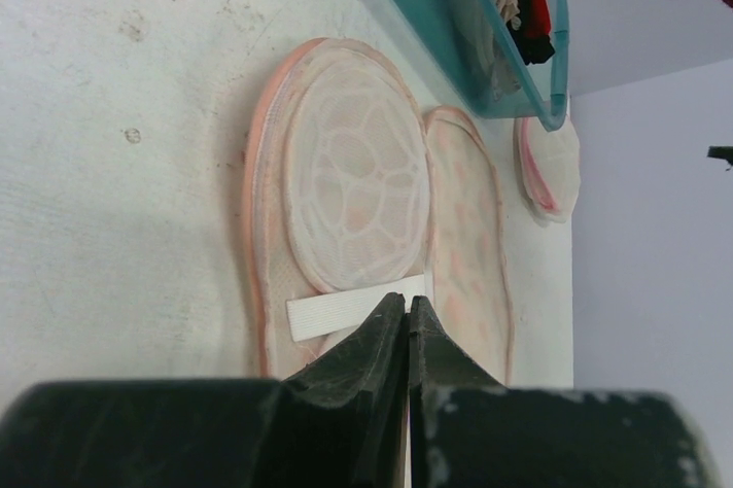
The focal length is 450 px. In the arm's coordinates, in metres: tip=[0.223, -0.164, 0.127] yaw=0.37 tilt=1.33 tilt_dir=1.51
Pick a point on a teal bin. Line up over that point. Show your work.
Teal bin: at (507, 90)
Going straight down, the gripper lands at: (198, 311)
Error right in the picture ≈ 0.259 m
Error up in the picture ≈ 0.233 m
Picture right, in the arm's axes = (cos(yaw), sin(yaw)) = (cos(0.37), sin(0.37)) = (0.932, 0.362)
Picture up, in the arm's axes = (-sin(yaw), cos(yaw)) = (-0.362, 0.932)
Move = error right × picture right + error up × picture up = 0.259 × (0.932, 0.362) + 0.233 × (-0.362, 0.932) = (0.157, 0.311) m
Target = tip + move = (0.223, -0.164) + (0.157, 0.311) = (0.380, 0.147) m
Distance to move = √(0.157² + 0.311²) = 0.348 m
Lined up to begin with (within 0.02 m)? 0.348 ≥ 0.02, so no
